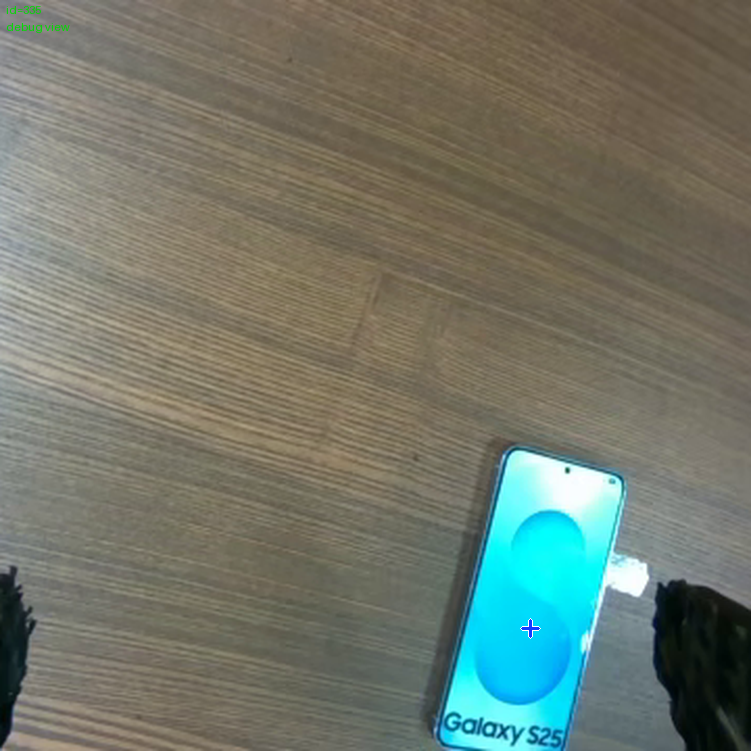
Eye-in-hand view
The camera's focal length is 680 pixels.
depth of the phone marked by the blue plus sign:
326 mm.
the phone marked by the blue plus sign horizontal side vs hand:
Right.
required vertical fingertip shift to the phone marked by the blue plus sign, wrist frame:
Down 181 mm.
